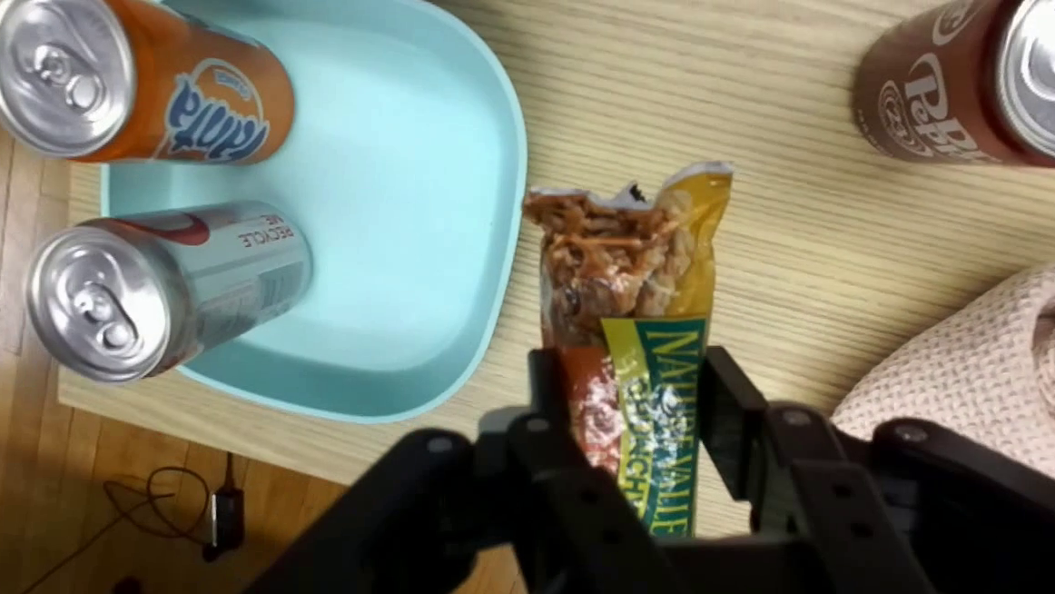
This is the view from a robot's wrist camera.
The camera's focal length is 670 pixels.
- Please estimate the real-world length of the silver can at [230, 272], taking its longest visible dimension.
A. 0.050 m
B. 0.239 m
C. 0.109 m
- C
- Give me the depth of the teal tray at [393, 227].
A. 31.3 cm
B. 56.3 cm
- A
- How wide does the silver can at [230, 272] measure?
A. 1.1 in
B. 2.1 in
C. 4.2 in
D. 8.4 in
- B
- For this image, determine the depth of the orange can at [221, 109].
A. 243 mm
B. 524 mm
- A
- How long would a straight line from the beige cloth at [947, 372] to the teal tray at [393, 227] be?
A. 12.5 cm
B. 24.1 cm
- B
